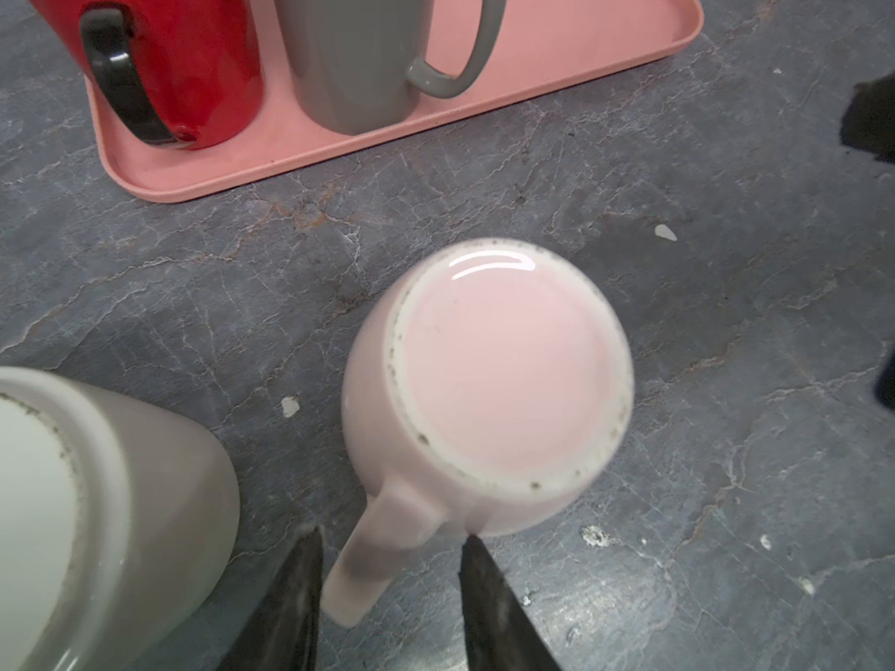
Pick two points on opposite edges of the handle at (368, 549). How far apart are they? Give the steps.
Physical span ≈ 1.3 cm
Edge pixels: (351, 535), (396, 574)
Apparent span = √((396 - 351)² + (574 - 535)²) = 60 px
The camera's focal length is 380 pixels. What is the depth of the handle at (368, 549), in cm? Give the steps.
Depth = focal length · physical span / apparent span = 380 · 1.3 / 60 = 8.2 cm
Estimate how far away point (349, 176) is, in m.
0.217
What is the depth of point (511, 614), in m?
0.068
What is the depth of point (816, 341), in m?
0.200
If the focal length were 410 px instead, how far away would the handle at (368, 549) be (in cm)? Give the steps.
Depth = focal length · physical span / apparent span = 410 · 1.3 / 60 = 8.9 cm
